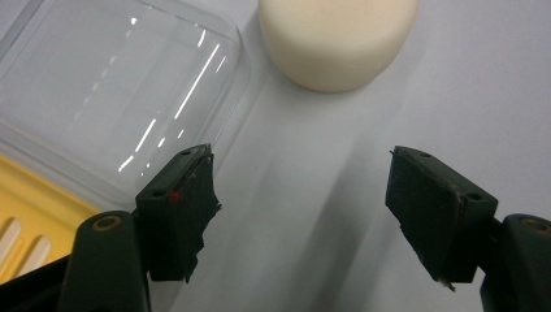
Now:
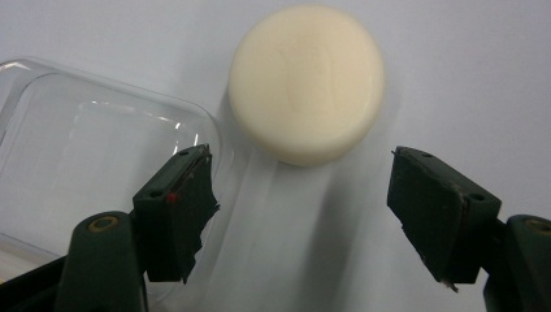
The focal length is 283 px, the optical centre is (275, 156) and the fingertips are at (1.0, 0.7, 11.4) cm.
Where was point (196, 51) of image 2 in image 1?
out of view
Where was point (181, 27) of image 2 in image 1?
out of view
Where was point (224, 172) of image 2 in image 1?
[237, 89]
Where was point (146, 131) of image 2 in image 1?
[165, 38]
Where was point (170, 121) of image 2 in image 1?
[196, 28]
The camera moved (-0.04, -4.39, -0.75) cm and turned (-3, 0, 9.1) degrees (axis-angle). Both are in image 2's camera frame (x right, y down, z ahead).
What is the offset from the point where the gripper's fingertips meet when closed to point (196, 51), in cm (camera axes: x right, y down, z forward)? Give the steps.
Same point in image 1: out of view, so can't triangulate
Depth ≈ 15.6 cm
Right of the camera = (x - centre x) · depth / focal length = (196 - 275) · 15.6 / 283 = -4.4 cm
Down from the camera = (y - centre y) · depth / focal length = (51 - 156) · 15.6 / 283 = -5.8 cm
From the fingertips = (right, down, depth) - fingertips = (-4.4, -5.8, 15.6) - (1.0, 0.7, 11.4) = (-5.4, -6.5, 4.2) cm
Between the fingers? no
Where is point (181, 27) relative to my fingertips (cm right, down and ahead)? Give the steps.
Same point in image 1: out of view, so can't triangulate
Depth ≈ 15.9 cm
Right of the camera = (x - centre x) · depth / focal length = (181 - 275) · 15.9 / 283 = -5.3 cm
Down from the camera = (y - centre y) · depth / focal length = (27 - 156) · 15.9 / 283 = -7.2 cm
From the fingertips = (right, down, depth) - fingertips = (-5.3, -7.2, 15.9) - (1.0, 0.7, 11.4) = (-6.3, -7.9, 4.5) cm
Between the fingers? no
